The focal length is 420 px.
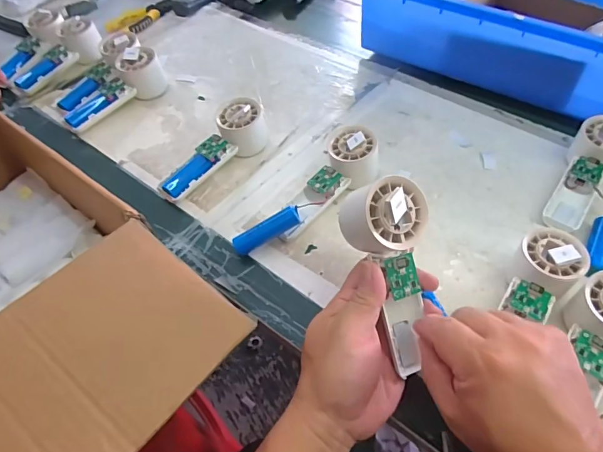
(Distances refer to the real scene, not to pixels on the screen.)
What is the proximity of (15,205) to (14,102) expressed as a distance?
18.9cm

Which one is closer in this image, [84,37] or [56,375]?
[56,375]

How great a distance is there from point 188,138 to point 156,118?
71 millimetres

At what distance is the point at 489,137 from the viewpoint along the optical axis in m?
0.54

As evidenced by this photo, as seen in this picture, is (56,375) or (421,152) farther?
(421,152)

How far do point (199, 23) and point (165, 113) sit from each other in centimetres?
26.8

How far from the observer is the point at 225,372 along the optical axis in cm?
109.2

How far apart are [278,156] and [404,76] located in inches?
9.99

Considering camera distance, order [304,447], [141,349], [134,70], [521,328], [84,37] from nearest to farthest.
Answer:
[521,328] < [304,447] < [141,349] < [134,70] < [84,37]

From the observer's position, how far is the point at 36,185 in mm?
549

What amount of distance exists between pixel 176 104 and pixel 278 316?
1.237 feet

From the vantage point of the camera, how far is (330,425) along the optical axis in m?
0.30

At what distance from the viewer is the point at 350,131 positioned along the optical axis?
0.48 meters

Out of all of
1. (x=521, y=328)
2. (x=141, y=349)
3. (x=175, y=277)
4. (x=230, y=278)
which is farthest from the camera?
(x=230, y=278)

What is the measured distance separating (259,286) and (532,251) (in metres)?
0.26

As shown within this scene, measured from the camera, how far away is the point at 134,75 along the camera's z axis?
59.3 centimetres

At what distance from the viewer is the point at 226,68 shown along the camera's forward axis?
2.187 ft

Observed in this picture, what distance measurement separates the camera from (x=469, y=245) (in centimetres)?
43.8

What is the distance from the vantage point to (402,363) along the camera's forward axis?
1.104 feet

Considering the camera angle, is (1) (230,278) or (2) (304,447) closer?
(2) (304,447)

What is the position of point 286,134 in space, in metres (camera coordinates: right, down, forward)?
(-0.019, -0.123, 0.561)

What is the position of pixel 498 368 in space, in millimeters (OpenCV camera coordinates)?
(114, 82, 235)

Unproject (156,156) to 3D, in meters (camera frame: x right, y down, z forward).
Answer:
(-0.187, -0.090, 0.547)
